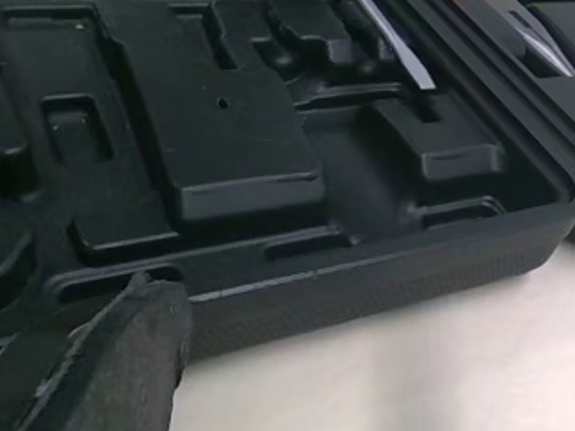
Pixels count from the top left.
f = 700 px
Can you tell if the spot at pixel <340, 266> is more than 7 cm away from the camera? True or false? true
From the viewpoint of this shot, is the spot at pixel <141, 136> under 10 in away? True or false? true
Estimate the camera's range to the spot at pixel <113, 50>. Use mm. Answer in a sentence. The distance between the lens and the spot at pixel <113, 50> is 214 mm.
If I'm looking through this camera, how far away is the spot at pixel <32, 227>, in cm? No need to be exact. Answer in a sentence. The spot at pixel <32, 227> sits 17 cm from the camera.
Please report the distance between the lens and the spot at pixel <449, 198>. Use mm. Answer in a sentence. Measured from the camera, the spot at pixel <449, 198> is 199 mm away.
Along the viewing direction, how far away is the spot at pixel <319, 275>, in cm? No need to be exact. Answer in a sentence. The spot at pixel <319, 275> lies at roughly 15 cm from the camera.
